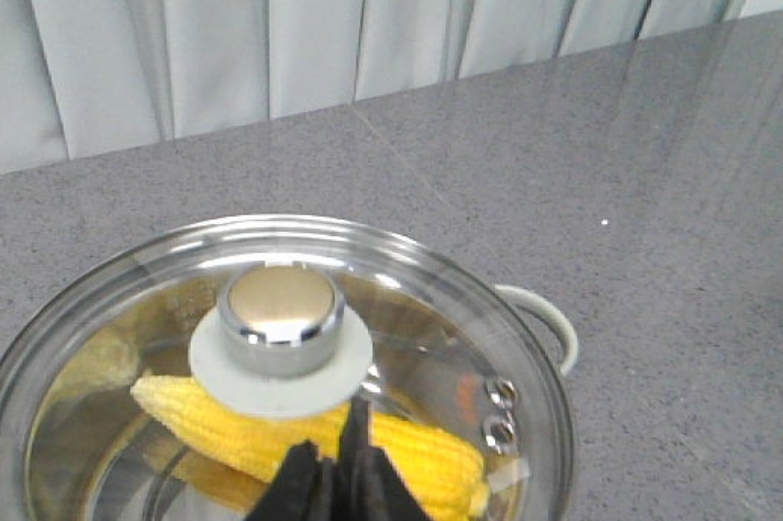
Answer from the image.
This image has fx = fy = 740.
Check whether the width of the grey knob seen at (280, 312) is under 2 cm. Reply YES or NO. NO.
